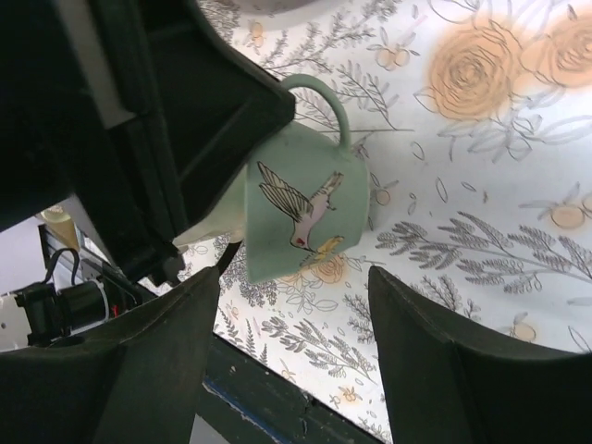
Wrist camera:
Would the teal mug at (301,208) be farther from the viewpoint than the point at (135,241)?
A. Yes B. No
A
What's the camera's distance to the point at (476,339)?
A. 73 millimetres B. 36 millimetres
A
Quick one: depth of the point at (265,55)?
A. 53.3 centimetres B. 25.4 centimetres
B
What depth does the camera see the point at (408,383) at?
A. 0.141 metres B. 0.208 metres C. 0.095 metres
C
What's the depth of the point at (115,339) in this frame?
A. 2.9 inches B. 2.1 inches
A
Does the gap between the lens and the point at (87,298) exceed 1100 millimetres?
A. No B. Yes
A
